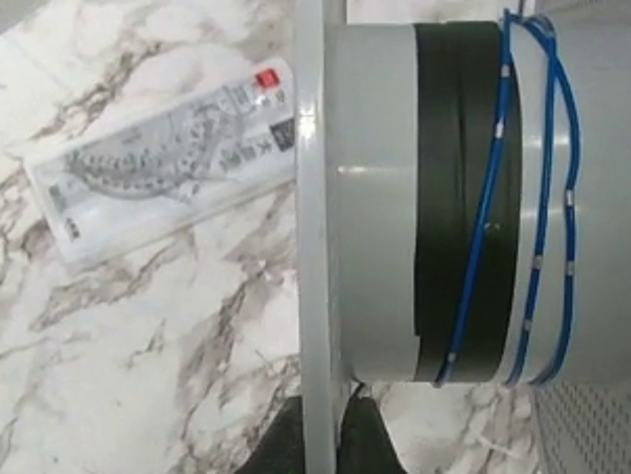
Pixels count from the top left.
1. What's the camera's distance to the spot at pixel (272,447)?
4.5 in
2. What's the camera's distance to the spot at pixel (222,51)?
21.6 in
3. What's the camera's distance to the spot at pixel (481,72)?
5.8 in
